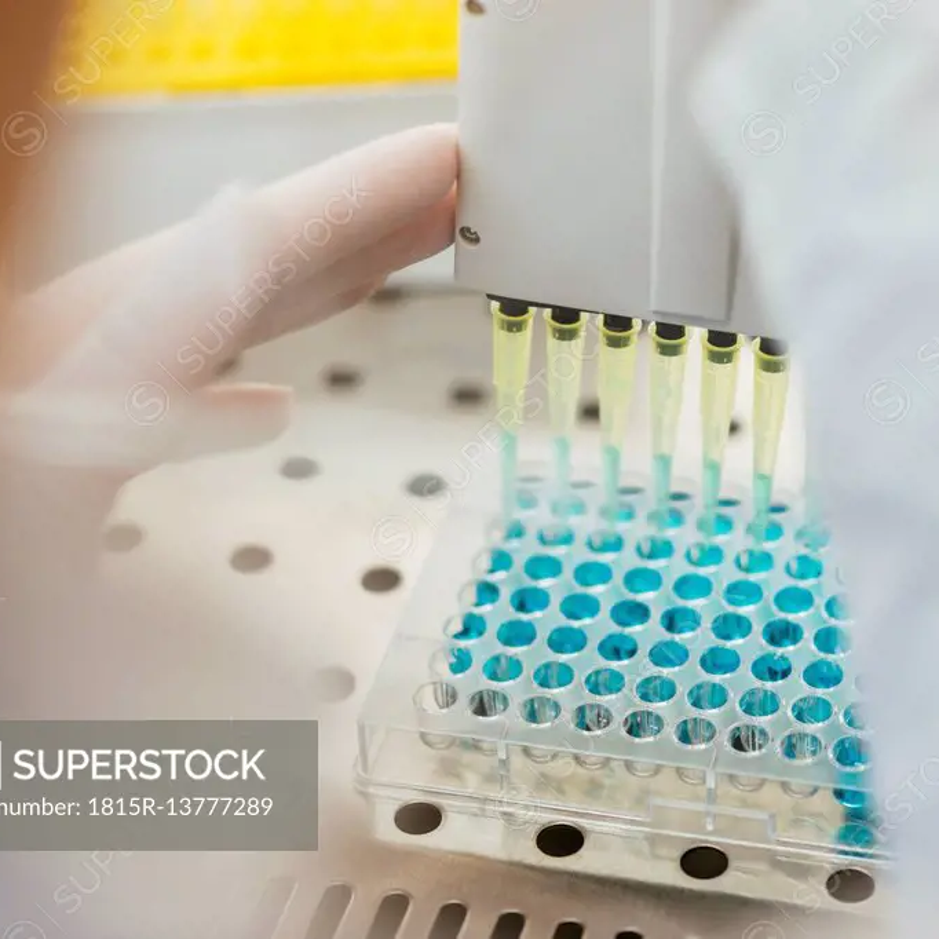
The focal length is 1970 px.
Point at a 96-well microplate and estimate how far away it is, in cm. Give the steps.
Location: (631, 697)
Edge pixels: (390, 654), (868, 740)
Apparent size = sqrt((868 - 390)**2 + (740 - 654)**2) = 486 px
True size ~ 8.4 cm
Distance = focal length * true size / apparent size = 1970 * 8.4 / 486 = 34.0 cm
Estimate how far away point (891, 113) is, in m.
0.261
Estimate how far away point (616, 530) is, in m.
0.375
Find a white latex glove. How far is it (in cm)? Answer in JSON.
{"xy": [205, 311], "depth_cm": 35.6}
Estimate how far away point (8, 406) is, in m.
0.333
